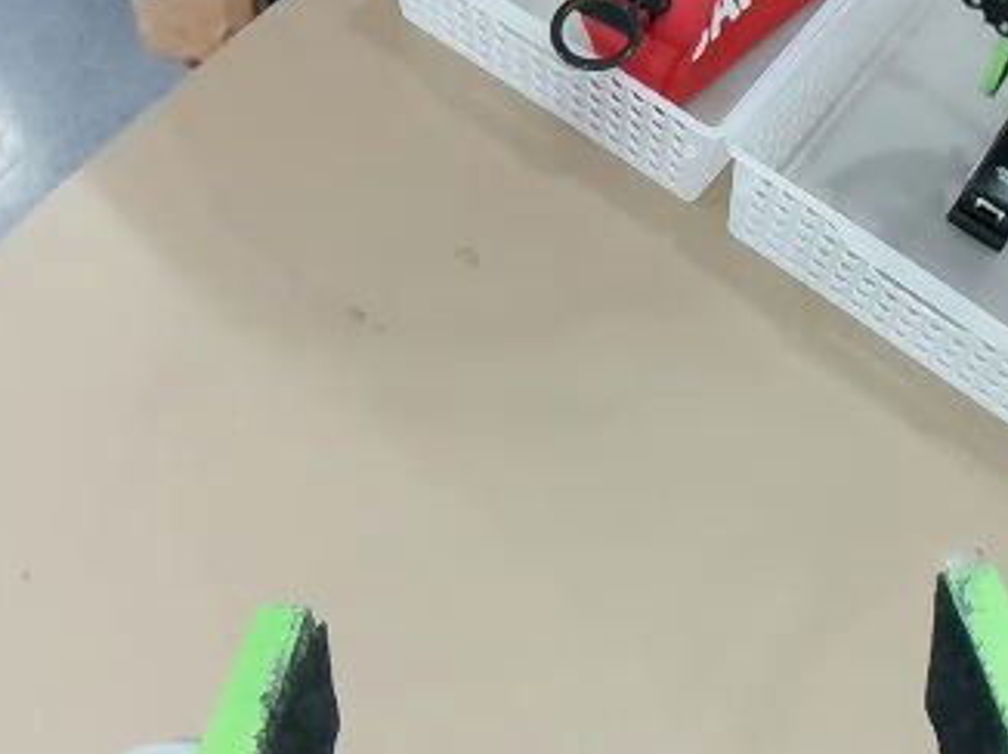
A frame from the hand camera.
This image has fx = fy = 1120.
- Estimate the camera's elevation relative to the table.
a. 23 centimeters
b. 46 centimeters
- b
